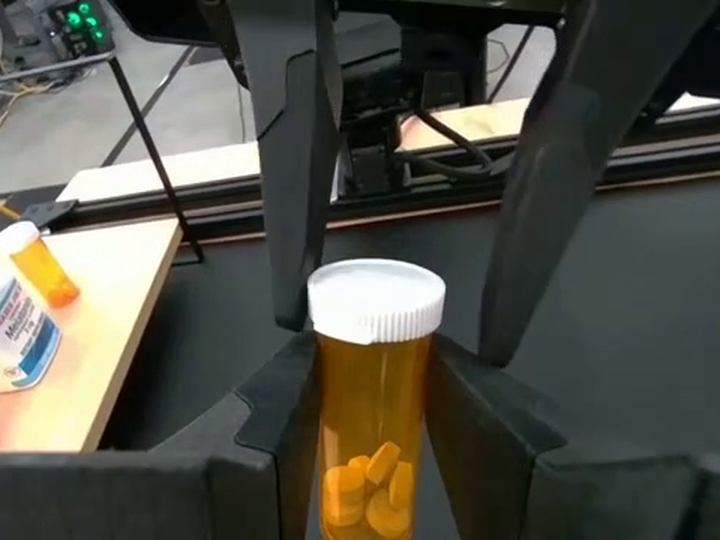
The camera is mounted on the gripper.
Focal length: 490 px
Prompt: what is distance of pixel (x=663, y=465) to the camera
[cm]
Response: About 4.2 cm.

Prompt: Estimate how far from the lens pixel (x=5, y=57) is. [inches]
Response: About 134.2 in.

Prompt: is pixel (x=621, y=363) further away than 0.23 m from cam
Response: Yes.

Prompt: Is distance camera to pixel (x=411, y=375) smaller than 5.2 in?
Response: Yes.

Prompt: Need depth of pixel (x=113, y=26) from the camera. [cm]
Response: About 405.3 cm.

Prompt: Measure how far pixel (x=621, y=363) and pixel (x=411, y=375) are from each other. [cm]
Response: About 25.1 cm.

